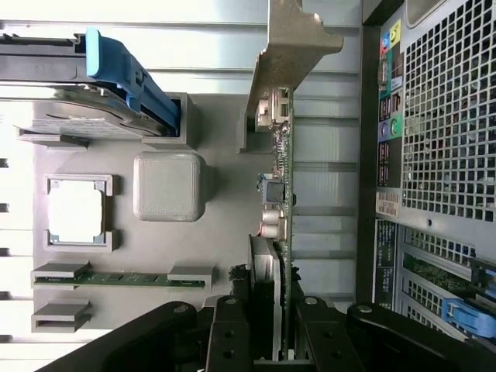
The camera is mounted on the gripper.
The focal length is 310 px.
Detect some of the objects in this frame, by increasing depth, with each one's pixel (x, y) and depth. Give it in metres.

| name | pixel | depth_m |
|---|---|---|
| gray plastic block | [169, 186] | 0.125 |
| gray plastic block | [59, 141] | 0.225 |
| gray plastic block | [190, 135] | 0.235 |
| gray plastic block | [58, 316] | 0.244 |
| gray plastic block | [72, 269] | 0.248 |
| green RAM stick | [87, 278] | 0.248 |
| gray plastic block | [178, 272] | 0.249 |

